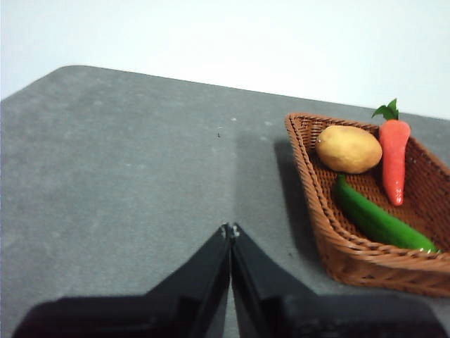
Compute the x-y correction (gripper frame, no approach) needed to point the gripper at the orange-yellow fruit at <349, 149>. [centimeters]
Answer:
right: 15.0; down: 4.6
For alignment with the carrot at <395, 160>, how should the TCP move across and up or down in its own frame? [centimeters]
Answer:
right: 21.3; down: 6.3
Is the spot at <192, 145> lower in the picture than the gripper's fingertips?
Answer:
no
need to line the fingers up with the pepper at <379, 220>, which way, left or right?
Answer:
right
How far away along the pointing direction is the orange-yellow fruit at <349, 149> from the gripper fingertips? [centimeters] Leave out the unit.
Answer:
27.2
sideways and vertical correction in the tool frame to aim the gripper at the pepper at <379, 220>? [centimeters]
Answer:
right: 14.6; down: 8.5
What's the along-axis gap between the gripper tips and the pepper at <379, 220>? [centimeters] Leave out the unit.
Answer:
16.2
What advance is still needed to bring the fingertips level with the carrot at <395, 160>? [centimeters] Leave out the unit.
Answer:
27.6
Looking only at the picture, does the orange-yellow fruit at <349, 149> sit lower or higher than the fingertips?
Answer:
higher
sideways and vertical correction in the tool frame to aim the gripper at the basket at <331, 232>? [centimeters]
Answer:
right: 7.9; down: 6.2
